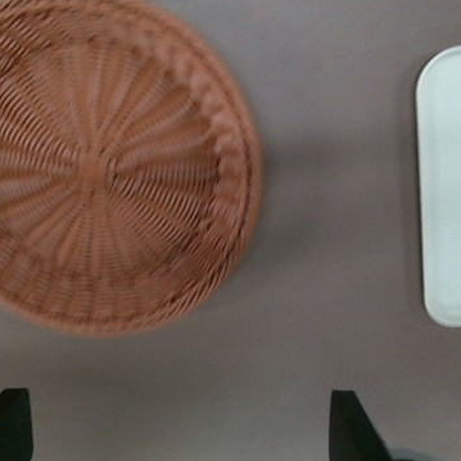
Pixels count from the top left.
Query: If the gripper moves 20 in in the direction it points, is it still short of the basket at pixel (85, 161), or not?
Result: no
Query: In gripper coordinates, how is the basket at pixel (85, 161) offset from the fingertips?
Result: left 109 mm, then up 68 mm, then forward 311 mm
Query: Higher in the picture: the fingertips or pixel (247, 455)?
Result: the fingertips
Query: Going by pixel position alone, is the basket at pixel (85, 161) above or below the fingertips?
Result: above
